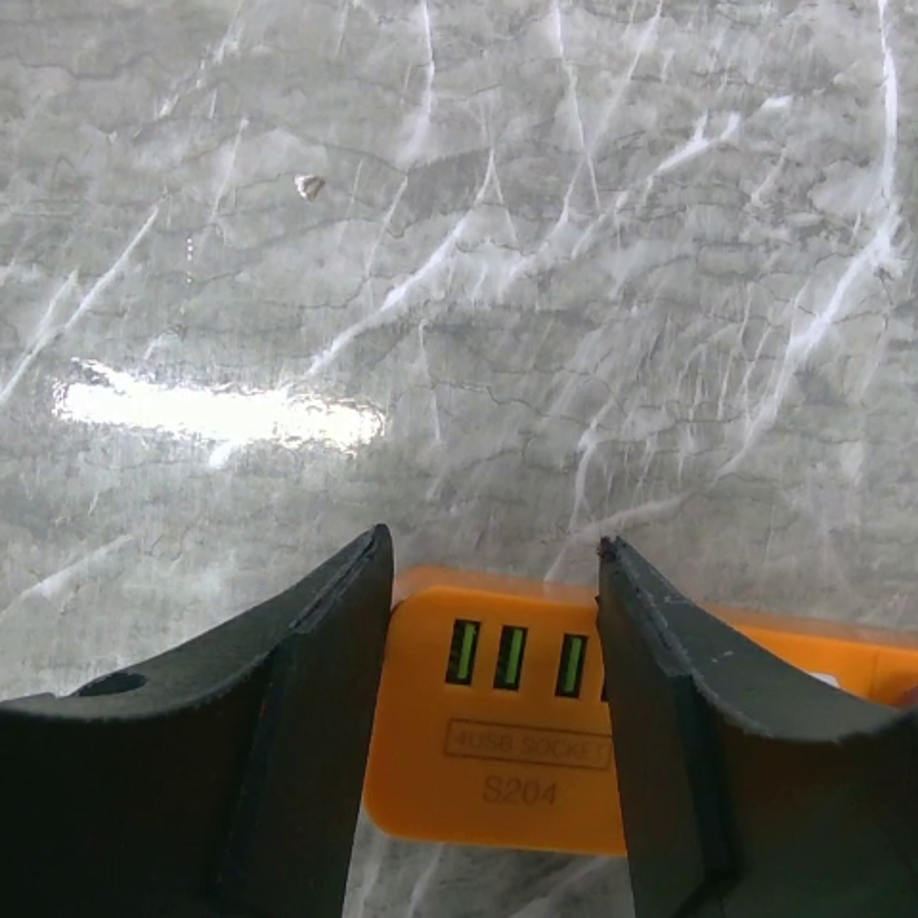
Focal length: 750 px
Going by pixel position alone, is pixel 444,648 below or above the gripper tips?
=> Below.
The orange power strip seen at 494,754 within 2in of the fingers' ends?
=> Yes.
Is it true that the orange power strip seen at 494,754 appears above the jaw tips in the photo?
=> No.
